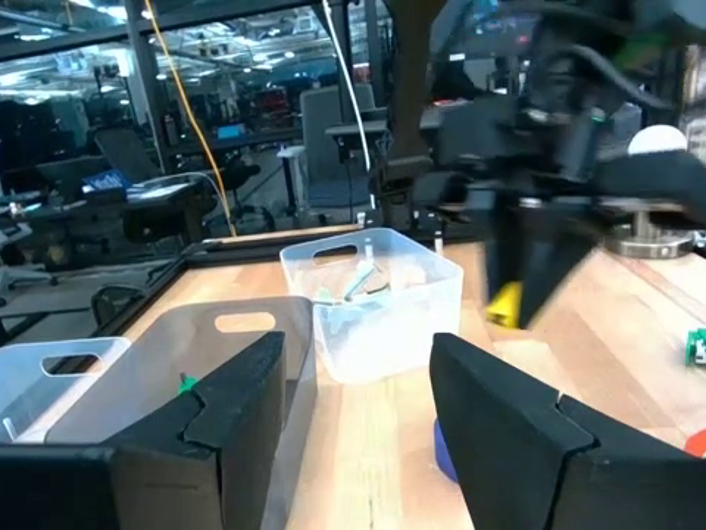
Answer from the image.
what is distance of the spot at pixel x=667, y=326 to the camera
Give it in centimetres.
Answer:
About 49.4 centimetres from the camera.
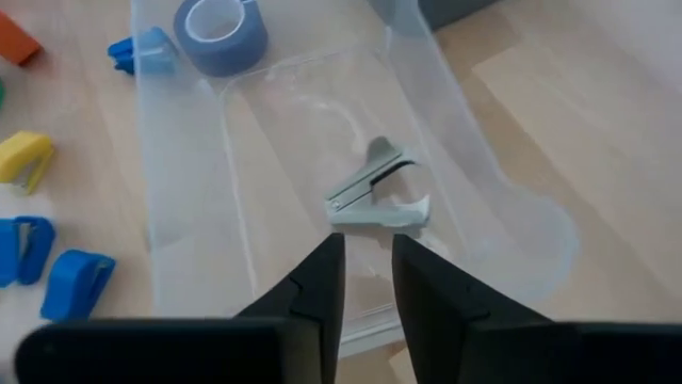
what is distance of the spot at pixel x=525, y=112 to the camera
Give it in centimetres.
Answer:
About 21.7 centimetres from the camera.
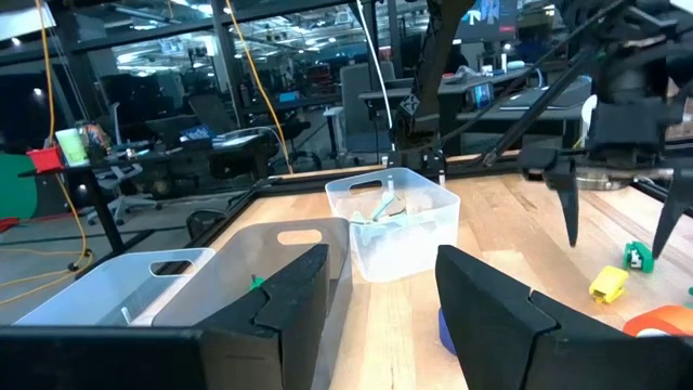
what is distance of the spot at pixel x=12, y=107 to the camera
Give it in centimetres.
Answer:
About 329.7 centimetres from the camera.
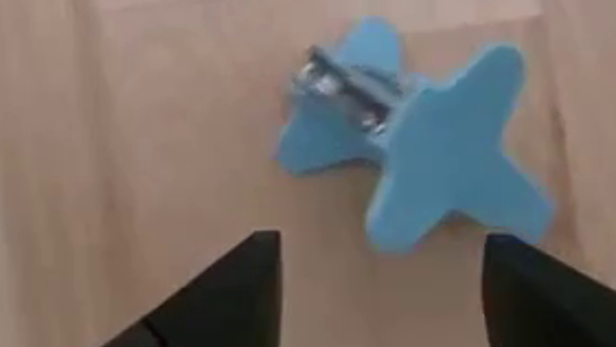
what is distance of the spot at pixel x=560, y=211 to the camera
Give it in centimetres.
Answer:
About 15.2 centimetres from the camera.
